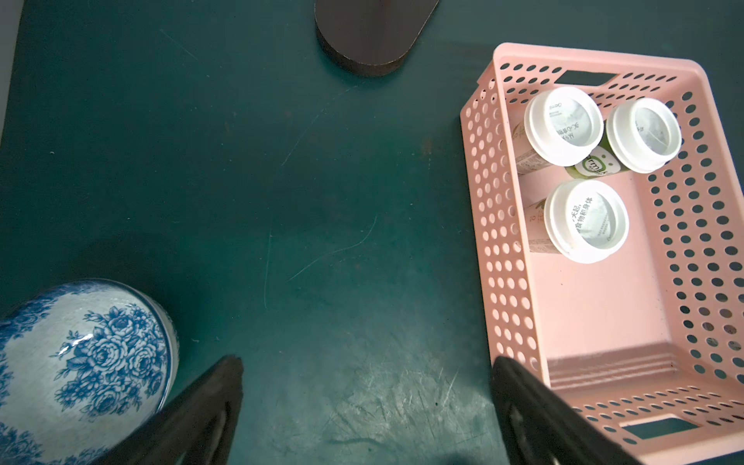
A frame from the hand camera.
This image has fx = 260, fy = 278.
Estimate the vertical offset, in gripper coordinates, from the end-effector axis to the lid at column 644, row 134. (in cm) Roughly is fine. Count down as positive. -5
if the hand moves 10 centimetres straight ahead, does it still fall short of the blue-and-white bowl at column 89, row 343 No
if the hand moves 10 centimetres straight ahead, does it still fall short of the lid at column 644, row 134 Yes
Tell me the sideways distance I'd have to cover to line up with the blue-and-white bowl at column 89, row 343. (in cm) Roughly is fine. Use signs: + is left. +22
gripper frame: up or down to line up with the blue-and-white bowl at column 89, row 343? down
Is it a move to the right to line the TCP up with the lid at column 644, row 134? Yes
